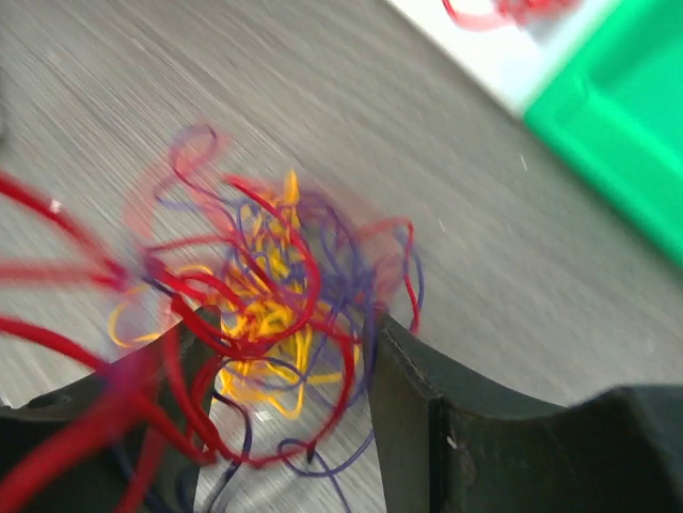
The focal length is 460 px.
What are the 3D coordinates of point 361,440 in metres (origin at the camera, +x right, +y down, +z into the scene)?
(0.009, 0.091, 0.228)

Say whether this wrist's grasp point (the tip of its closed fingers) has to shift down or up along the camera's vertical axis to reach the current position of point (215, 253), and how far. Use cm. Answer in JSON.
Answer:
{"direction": "up", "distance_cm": 2.1}

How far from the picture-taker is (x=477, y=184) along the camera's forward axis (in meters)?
0.251

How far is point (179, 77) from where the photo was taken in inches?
11.72

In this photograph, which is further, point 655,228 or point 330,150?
point 330,150

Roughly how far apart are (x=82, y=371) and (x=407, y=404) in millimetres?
238

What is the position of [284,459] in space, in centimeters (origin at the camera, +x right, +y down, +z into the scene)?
(-2.9, 10.2, 23.0)

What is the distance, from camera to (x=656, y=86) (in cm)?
24.7

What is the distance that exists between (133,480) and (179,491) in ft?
0.104

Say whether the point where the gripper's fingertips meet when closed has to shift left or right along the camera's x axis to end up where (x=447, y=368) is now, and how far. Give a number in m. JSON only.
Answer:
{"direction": "right", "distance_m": 0.039}

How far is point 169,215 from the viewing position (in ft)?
0.895

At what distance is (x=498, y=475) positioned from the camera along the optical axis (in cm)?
5.6

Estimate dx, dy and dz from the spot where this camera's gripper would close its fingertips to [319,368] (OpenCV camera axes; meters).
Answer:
(0.006, 0.037, 0.089)

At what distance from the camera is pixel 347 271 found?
247 mm

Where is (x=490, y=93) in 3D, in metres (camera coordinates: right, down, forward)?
(0.073, -0.081, 0.237)

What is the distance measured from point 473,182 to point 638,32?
90 mm

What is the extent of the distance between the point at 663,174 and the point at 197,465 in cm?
20.3

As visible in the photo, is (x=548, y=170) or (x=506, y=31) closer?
(x=506, y=31)

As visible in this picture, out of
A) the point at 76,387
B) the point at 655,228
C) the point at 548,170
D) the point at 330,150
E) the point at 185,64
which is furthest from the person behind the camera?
the point at 185,64

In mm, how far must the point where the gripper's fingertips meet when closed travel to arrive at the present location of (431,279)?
113

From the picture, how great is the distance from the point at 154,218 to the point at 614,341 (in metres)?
0.253

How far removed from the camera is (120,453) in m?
0.063

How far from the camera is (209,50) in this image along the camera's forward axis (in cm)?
29.9

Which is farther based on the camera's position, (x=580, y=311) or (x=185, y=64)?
(x=185, y=64)

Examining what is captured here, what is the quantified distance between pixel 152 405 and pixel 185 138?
24.1 centimetres

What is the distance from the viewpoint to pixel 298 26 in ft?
0.960

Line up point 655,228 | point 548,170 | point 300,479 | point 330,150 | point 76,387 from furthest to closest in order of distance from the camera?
point 330,150, point 548,170, point 300,479, point 655,228, point 76,387
